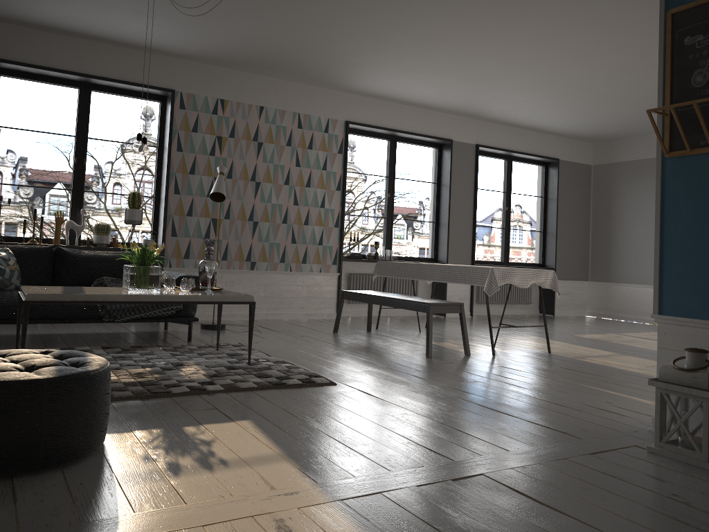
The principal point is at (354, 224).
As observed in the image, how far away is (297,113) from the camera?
782 centimetres

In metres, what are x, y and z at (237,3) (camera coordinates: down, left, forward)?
(-1.95, 1.03, 5.40)

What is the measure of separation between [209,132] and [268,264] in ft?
5.70

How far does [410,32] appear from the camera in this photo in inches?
233

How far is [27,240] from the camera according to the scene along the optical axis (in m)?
6.40

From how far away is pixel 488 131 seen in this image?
9499 mm

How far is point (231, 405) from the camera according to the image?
3.24m

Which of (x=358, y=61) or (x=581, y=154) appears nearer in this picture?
(x=358, y=61)

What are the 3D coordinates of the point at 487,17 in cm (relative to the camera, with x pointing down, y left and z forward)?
(-184, -118, 545)

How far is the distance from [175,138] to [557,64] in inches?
170

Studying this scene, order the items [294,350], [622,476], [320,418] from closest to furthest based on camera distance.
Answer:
[622,476]
[320,418]
[294,350]

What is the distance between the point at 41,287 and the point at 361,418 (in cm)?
244

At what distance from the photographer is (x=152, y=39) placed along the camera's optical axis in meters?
6.44

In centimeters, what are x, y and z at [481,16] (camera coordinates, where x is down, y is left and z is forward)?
(-184, -113, 545)

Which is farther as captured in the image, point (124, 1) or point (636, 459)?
point (124, 1)

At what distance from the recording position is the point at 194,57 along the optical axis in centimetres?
700

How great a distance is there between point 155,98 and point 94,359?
5.16 meters

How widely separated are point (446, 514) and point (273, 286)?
18.9 feet

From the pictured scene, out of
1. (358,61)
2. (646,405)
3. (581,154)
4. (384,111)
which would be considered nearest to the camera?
(646,405)

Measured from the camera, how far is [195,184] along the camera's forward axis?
23.4 ft

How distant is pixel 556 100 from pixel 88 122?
5.77 m

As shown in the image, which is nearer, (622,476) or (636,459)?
(622,476)

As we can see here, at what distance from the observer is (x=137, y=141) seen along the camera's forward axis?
4.22m
